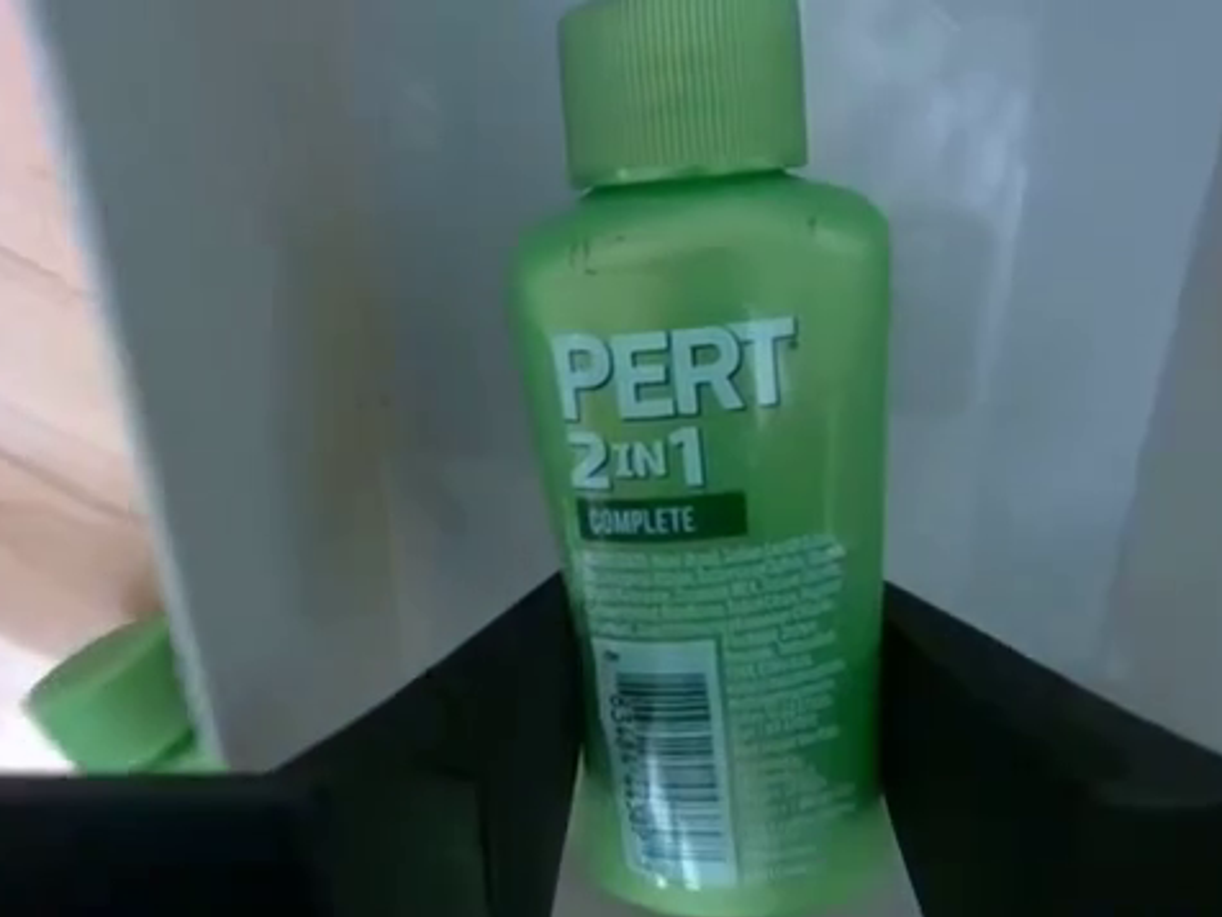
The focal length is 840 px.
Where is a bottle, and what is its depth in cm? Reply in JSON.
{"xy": [702, 286], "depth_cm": 7.3}
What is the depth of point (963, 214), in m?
0.122
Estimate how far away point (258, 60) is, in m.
0.111
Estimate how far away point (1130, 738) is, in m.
0.064
